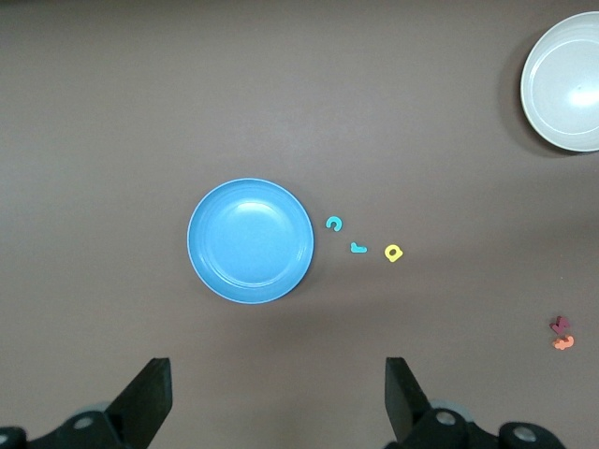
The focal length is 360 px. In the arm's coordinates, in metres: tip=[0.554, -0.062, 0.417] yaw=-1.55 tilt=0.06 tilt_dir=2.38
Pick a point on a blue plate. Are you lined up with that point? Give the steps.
Blue plate: at (251, 240)
Where the gripper would land: (306, 234)
Gap right in the image ≈ -0.089 m
Gap up in the image ≈ -0.011 m
Image right, in the arm's axes = (cos(yaw), sin(yaw)) = (cos(-1.55), sin(-1.55)) = (0.021, -1.000)
Image up, in the arm's axes = (-sin(yaw), cos(yaw)) = (1.000, 0.021)
Move = gap right × image right + gap up × image up = -0.089 × (0.021, -1.000) + (-0.011) × (1.000, 0.021) = (-0.013, 0.089) m
Goal = tip + move = (0.554, -0.062) + (-0.013, 0.089) = (0.541, 0.027) m
Distance to move = √((-0.013)² + 0.089²) = 0.090 m
Lined up (within 0.02 m)? 0.090 ≥ 0.02, so no
